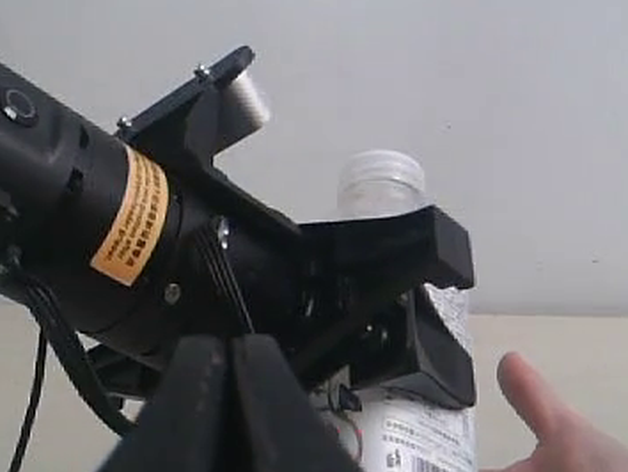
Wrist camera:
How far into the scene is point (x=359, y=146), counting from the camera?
73 cm.
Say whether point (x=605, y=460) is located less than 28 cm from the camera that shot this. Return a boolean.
False
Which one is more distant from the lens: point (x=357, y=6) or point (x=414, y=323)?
Point (x=357, y=6).
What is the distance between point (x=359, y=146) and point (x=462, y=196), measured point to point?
9 cm.
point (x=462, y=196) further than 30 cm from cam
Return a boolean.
True
